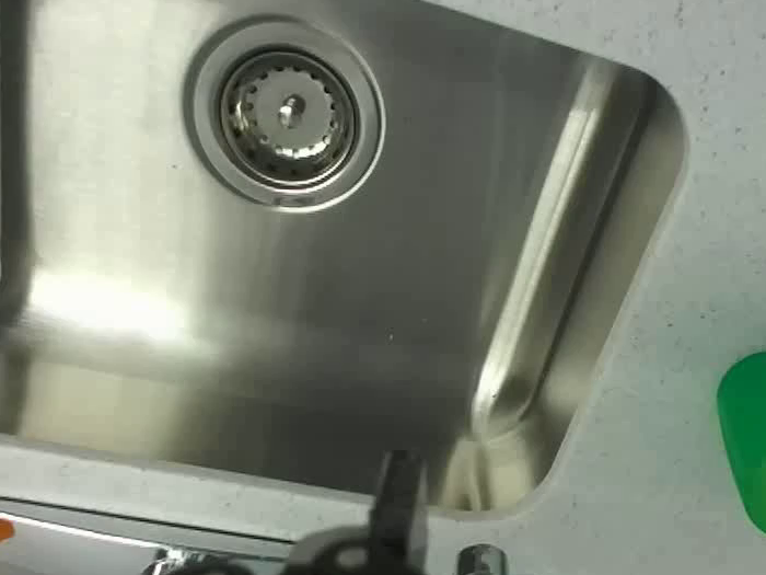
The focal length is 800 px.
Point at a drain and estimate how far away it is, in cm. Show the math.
Pixel: (285, 117)
Edge pixels: (194, 69), (374, 159)
Size in pixels = sqrt((374 - 194)**2 + (159 - 69)**2) = 201 px
Real size ~ 11.9 cm
Depth = focal length * real size / size in pixels = 800 * 11.9 / 201 = 47.4 cm
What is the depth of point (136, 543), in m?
0.44
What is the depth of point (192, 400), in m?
0.54
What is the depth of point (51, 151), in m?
0.49
